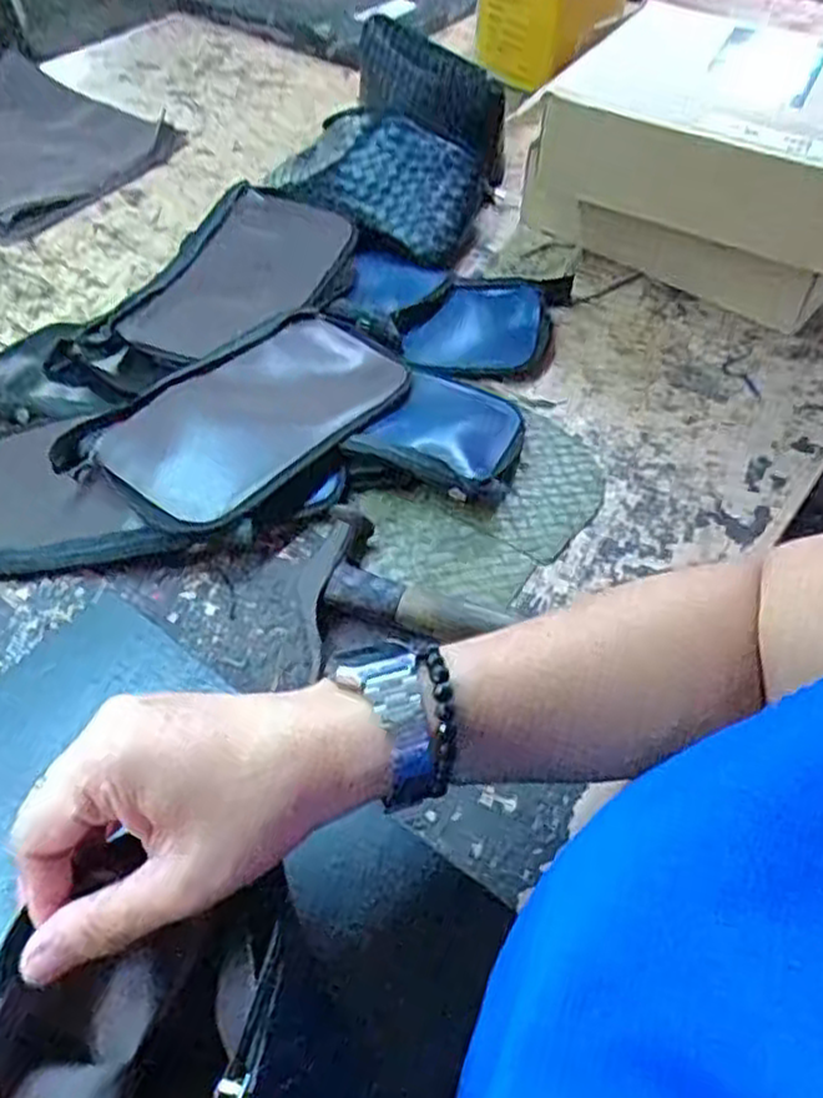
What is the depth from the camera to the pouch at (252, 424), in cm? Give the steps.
Edge pixels: (53, 469), (408, 369)
Real span parallel to the image plane ≈ 24.1 cm
Span in the image = √((408 − 53)² + (469 − 369)²) = 369 px
Focal length ≈ 850 px
Distance from the camera = focal length × real span / span in the image = 850 × 24.1 / 369 = 55.5 cm
